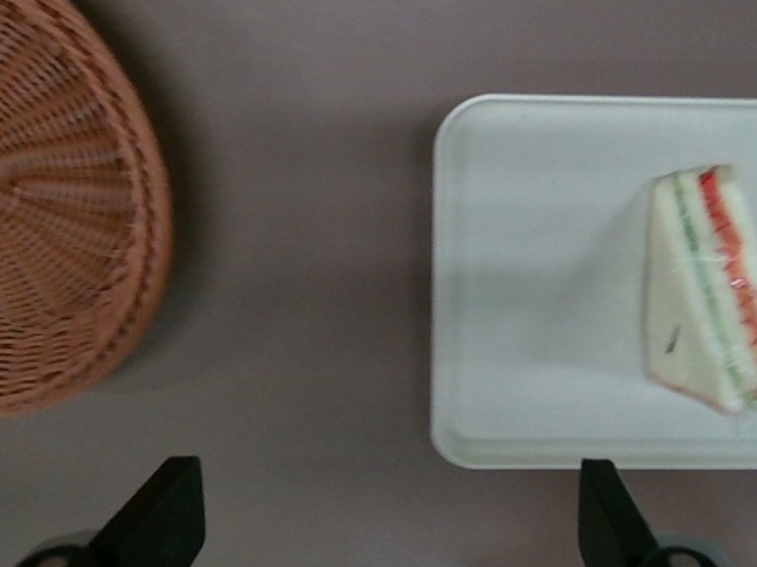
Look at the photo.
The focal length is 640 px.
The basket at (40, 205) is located 13 inches from the end effector's fingertips.
